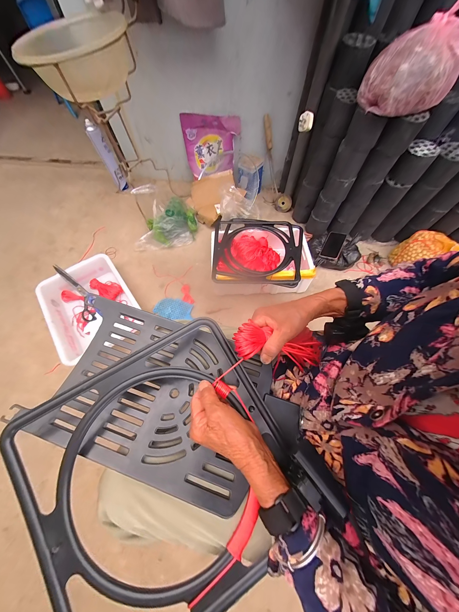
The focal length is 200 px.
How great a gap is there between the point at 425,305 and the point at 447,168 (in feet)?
2.741

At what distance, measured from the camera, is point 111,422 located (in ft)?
1.016

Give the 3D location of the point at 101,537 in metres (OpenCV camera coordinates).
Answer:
(-0.168, 0.302, 0.260)

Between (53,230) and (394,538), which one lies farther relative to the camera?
(53,230)

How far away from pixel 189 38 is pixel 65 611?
55.07 inches

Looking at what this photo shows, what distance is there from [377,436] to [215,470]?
220 millimetres

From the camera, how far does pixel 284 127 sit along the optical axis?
1.047 m

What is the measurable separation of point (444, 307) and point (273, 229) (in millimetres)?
755

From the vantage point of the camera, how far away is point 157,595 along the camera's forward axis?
0.780ft

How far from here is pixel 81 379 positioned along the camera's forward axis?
34.1cm

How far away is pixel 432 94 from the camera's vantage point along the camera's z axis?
1.772 ft

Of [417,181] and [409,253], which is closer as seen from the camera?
[417,181]

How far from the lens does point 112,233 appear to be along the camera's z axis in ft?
3.590

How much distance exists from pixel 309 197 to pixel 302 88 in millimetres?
405

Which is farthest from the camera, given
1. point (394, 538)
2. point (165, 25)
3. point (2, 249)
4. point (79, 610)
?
point (2, 249)

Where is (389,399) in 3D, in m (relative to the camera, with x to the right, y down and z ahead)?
(0.163, 0.096, 0.203)

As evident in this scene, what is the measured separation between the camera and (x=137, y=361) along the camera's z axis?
1.007 ft

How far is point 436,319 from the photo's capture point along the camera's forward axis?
0.196m

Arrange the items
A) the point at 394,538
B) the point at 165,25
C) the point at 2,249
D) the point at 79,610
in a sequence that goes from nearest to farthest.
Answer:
1. the point at 394,538
2. the point at 79,610
3. the point at 165,25
4. the point at 2,249

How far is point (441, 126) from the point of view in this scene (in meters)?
0.675

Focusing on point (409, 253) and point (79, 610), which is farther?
point (409, 253)

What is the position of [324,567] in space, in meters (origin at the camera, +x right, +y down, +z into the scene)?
(0.092, 0.254, 0.193)

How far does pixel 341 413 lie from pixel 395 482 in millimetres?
66
